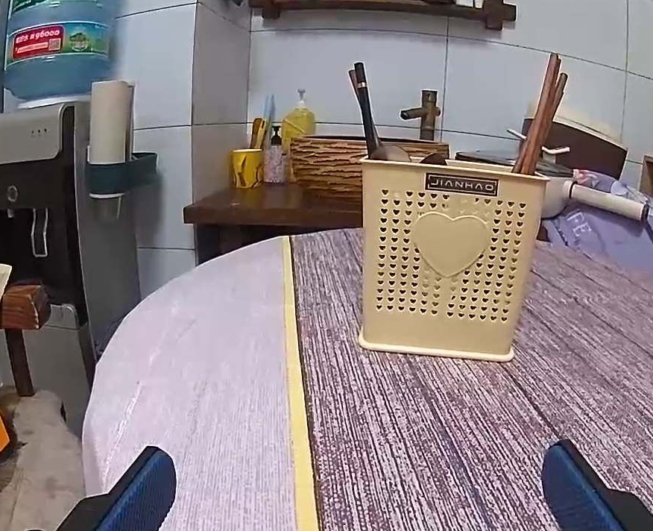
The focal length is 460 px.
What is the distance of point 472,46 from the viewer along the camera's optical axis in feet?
3.999

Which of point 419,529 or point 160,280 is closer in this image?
point 419,529

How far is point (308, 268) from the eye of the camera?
1.837 feet

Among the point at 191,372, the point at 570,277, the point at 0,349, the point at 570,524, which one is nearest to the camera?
the point at 570,524

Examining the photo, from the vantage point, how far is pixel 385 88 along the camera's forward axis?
129.6cm

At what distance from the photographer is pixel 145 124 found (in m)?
1.011

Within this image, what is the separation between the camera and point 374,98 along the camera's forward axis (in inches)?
51.54

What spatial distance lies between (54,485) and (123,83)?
28.98 inches

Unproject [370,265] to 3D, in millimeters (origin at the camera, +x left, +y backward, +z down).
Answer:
(-35, -357, 0)

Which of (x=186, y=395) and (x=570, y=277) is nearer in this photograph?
(x=186, y=395)

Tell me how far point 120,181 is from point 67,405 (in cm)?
53.7

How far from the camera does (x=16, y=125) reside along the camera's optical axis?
2.439 ft

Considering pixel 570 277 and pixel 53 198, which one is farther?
pixel 53 198

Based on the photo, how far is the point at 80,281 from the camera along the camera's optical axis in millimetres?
867

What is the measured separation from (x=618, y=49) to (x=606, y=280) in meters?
1.058

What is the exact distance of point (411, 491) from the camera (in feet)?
0.725

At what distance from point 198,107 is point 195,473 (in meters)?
0.969

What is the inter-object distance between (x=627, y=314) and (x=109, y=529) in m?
0.549

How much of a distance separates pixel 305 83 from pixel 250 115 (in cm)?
19.7

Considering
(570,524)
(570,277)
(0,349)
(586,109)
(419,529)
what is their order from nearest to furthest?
(570,524)
(419,529)
(570,277)
(0,349)
(586,109)

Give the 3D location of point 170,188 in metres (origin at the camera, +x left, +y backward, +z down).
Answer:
(0.377, -1.054, -0.191)

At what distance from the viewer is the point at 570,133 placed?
40.22 inches

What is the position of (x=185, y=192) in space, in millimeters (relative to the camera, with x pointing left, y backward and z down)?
(336, -1052, -180)
